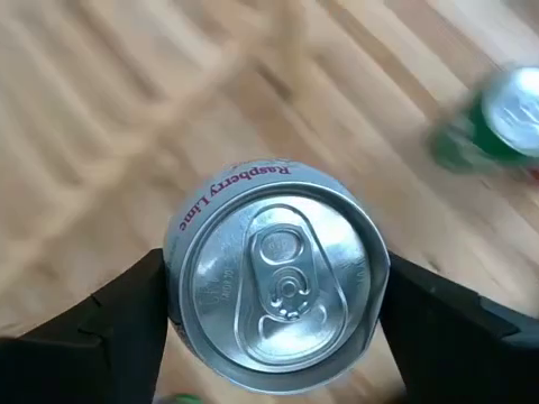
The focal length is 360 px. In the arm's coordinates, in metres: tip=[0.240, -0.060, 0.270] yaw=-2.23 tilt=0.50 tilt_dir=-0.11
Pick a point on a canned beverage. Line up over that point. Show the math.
Canned beverage: pixel (272, 275)
Where the gripper would land: (281, 263)
Error right in the picture ~ 0.002 m
Error up in the picture ~ -0.001 m
Picture right, in the arm's axes = (cos(yaw), sin(yaw)) = (cos(-2.23), sin(-2.23)) = (-0.612, -0.790)
Picture up, in the arm's axes = (-sin(yaw), cos(yaw)) = (0.790, -0.612)
Move = error right * picture right + error up * picture up = 0.002 * (-0.612, -0.790) + (-0.001) * (0.790, -0.612) = (-0.002, -0.001) m
Goal = tip + move = (0.240, -0.060) + (-0.002, -0.001) = (0.238, -0.061) m
Length of the move = sqrt((-0.002)**2 + (-0.001)**2) = 0.002 m
Lined up before moving (within 0.02 m)? 0.002 < 0.02, so yes
